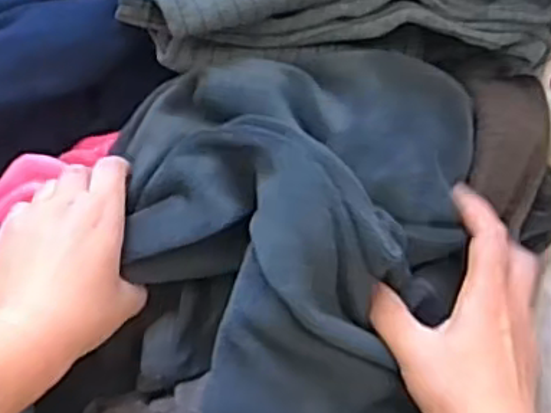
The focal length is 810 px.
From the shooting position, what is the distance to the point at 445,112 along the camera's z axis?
47.7 centimetres

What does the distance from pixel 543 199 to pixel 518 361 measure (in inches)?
4.92

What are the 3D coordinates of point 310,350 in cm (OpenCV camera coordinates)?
(1.7, 7.2, 42.6)

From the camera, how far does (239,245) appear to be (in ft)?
1.465

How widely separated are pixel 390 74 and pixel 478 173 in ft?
0.254

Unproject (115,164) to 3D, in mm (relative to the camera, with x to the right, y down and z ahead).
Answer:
(-91, -24, 455)

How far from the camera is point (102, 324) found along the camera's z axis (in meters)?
0.415

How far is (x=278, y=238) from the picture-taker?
1.376 feet

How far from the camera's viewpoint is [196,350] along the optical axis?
1.557ft

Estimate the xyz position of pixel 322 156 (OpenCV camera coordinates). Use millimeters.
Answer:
(24, -27, 425)

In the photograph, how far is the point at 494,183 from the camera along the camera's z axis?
1.633 feet

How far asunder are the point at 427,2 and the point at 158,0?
171mm

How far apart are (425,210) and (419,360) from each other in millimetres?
80

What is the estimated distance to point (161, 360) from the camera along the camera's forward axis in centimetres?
46.3

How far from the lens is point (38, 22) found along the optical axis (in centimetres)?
49.4

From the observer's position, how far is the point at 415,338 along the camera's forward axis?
43.5cm
